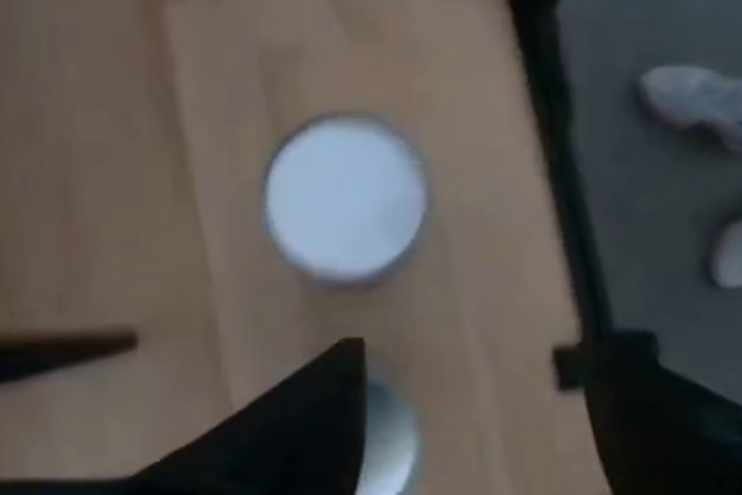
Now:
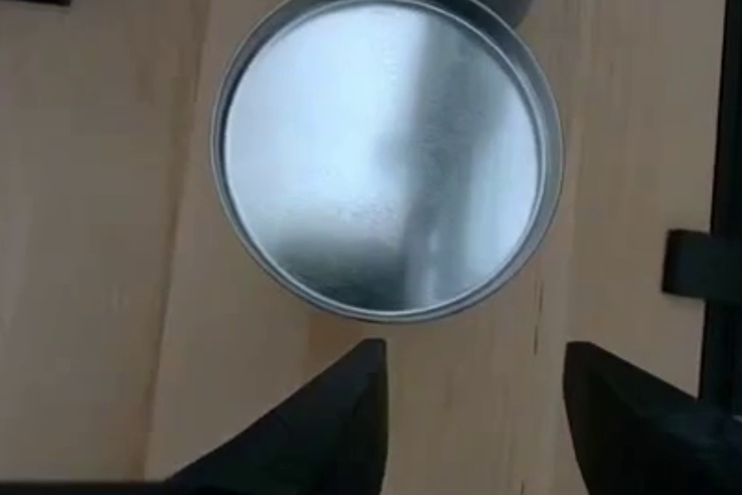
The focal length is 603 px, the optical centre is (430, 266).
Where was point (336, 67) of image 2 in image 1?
hidden
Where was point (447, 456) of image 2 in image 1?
out of view
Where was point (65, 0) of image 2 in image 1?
[137, 343]
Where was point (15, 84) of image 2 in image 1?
[126, 402]
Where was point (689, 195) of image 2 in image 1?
[563, 314]
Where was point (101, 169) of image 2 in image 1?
[189, 435]
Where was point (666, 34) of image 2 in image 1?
[514, 211]
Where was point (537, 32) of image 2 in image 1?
[425, 247]
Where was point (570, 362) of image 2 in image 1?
on the gripper
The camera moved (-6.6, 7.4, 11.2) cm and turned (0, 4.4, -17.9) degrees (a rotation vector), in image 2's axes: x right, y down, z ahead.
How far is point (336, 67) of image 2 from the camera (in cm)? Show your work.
Match in image 1: hidden, so can't triangulate
Depth by eye: about 12.0 cm
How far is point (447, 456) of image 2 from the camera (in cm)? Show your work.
Match in image 1: out of view, so can't triangulate
Depth by eye: about 21.7 cm
